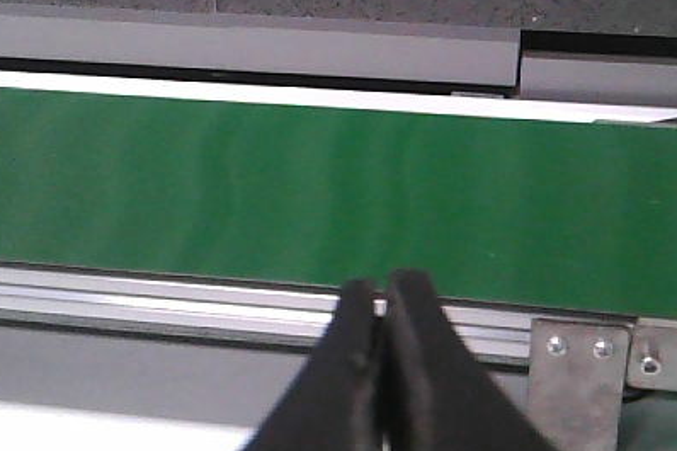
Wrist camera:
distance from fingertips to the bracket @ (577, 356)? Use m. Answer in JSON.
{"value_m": 0.20}
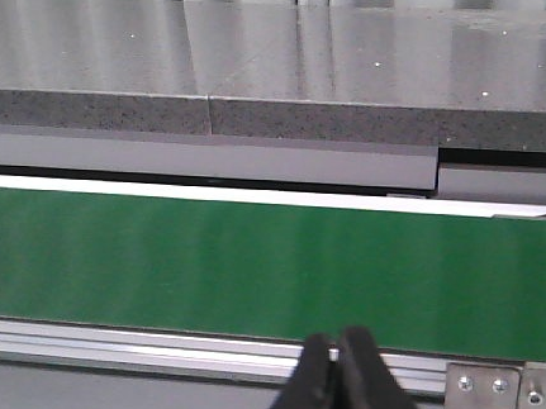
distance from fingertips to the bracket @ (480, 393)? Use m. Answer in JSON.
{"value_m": 0.20}
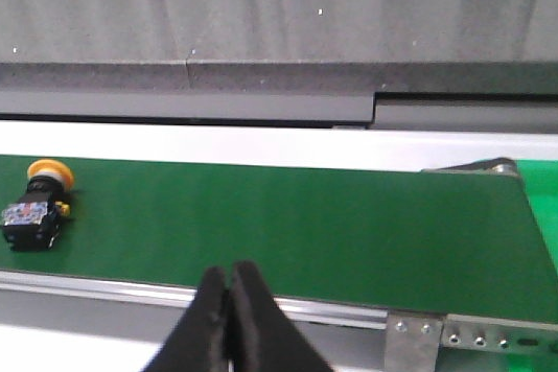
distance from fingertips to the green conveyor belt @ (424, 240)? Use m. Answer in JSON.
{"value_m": 0.30}
